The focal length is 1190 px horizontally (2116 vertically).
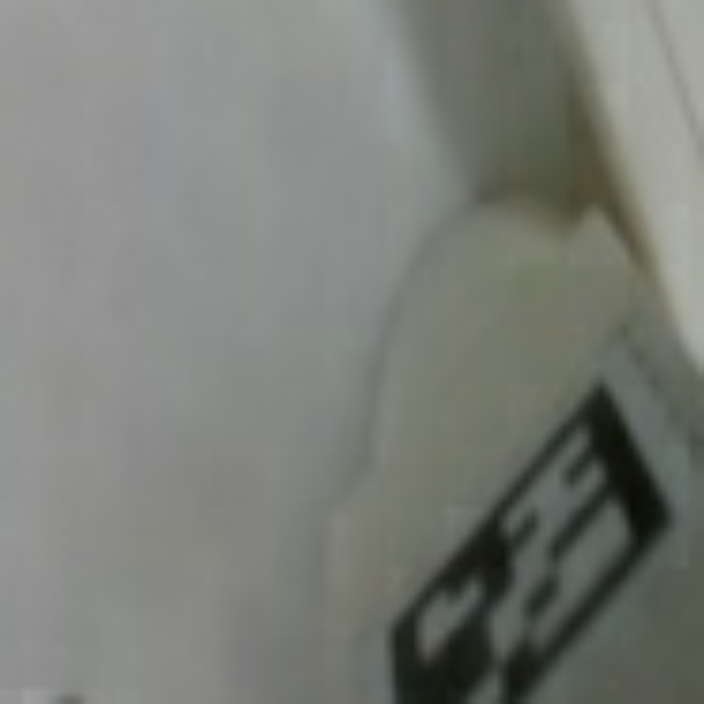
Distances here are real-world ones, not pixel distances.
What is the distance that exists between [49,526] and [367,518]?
1.89 inches

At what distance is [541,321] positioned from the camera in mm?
113

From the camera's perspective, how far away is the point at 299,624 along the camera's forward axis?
0.15 metres

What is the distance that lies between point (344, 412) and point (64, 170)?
36 millimetres

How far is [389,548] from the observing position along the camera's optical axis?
109 millimetres

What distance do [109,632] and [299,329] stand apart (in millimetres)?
30

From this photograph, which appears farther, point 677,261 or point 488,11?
point 488,11

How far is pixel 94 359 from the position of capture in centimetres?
14.5

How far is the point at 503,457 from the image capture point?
0.334 feet

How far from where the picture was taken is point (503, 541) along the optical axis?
93mm

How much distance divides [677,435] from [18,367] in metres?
0.09

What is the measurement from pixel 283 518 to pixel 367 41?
34 mm

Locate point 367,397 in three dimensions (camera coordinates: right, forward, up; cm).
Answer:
(0.2, 14.7, -0.3)

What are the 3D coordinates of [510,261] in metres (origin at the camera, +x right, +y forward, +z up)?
(0.018, 0.137, 0.006)

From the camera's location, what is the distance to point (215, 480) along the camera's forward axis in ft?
0.48

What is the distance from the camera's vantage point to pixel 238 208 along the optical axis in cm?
14.3

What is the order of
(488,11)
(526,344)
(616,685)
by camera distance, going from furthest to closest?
(488,11)
(526,344)
(616,685)

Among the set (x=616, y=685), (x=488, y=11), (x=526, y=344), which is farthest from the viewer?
(x=488, y=11)

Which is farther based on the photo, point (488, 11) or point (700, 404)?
point (488, 11)

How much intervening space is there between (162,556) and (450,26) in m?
0.05

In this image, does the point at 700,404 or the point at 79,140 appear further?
the point at 79,140

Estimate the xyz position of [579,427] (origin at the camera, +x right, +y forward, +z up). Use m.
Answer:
(0.018, 0.095, -0.003)

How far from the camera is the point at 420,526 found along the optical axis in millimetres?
107
